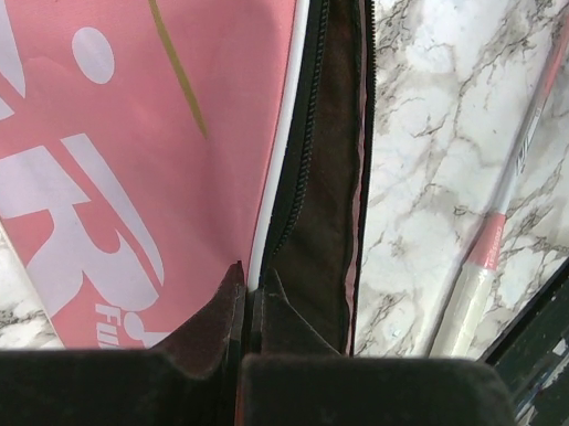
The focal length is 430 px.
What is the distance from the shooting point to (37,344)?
242 millimetres

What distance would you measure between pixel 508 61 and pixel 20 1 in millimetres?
325

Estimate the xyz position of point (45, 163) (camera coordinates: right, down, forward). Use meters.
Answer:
(-0.125, -0.026, 0.222)

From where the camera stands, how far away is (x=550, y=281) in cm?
39.5

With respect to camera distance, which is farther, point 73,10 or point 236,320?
point 73,10

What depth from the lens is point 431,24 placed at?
0.305m

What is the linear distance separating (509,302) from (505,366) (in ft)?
0.205

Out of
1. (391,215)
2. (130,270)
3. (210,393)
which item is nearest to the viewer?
(210,393)

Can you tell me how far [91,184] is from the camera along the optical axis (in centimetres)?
22.5

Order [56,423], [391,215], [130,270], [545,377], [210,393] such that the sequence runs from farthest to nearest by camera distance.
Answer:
[545,377]
[391,215]
[130,270]
[210,393]
[56,423]

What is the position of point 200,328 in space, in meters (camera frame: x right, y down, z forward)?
(-0.018, 0.024, 0.090)

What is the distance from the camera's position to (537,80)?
13.75 inches

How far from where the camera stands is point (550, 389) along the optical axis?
1.363 feet

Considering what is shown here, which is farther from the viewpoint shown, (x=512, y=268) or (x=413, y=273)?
(x=512, y=268)

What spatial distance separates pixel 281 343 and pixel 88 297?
19.7 centimetres

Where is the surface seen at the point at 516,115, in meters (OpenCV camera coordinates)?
(0.184, -0.077, 0.347)

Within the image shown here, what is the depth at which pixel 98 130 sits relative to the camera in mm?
216

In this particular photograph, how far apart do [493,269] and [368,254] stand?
104 mm

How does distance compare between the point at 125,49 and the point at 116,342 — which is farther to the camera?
the point at 116,342

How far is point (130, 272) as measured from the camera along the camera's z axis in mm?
237

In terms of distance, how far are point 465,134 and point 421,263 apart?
104 millimetres

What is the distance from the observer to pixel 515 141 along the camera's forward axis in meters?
0.351

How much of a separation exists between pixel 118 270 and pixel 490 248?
0.271m
